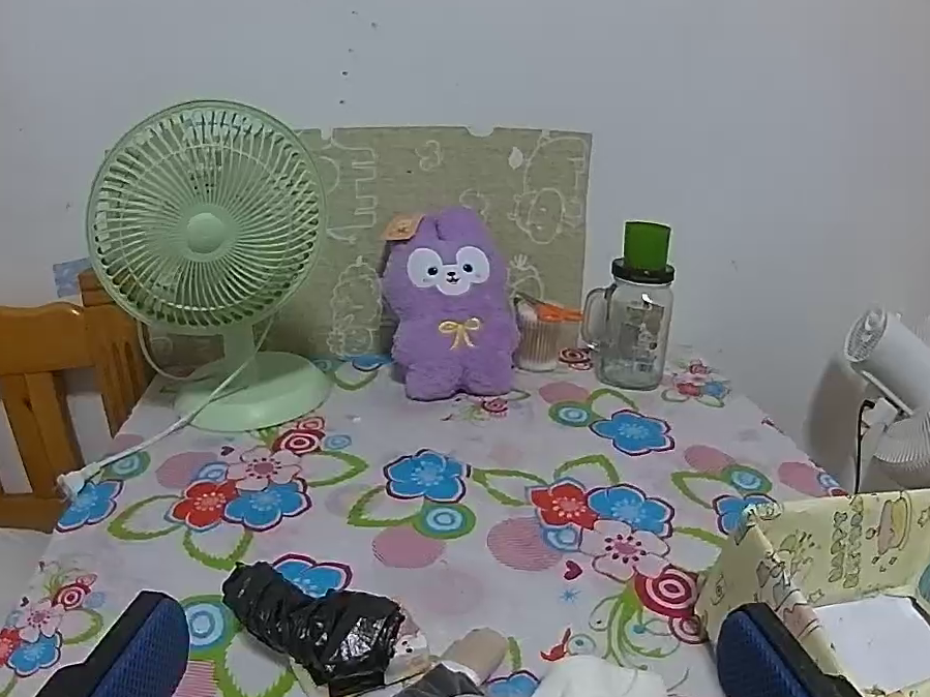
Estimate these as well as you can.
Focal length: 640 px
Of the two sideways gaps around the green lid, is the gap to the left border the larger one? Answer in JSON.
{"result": "yes"}
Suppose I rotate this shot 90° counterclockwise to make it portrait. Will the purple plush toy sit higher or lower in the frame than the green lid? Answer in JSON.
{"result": "lower"}
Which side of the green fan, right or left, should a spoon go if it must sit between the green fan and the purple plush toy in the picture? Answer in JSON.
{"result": "right"}
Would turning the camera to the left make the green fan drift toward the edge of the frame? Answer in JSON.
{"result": "no"}
